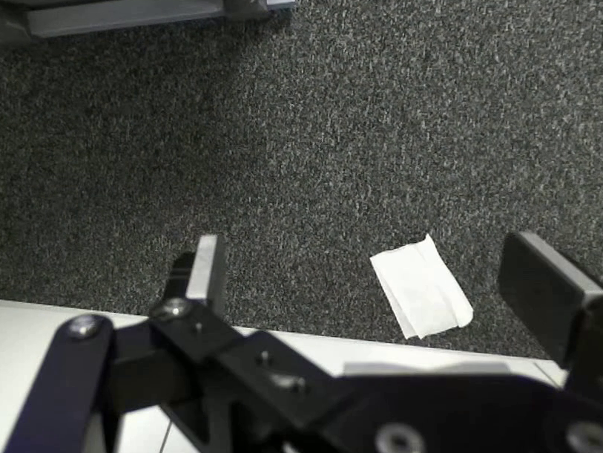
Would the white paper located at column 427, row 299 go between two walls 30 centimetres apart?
Yes

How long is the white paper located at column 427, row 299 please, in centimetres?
Approx. 19.4 centimetres

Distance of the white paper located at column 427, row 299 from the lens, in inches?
Approx. 40.9 inches

